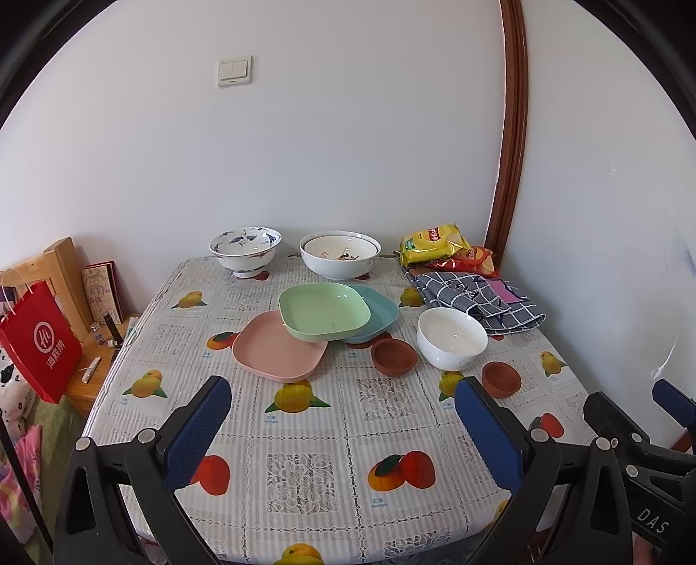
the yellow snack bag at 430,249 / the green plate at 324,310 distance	34 centimeters
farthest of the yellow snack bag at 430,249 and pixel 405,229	Pixel 405,229
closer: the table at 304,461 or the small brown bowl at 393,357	The table
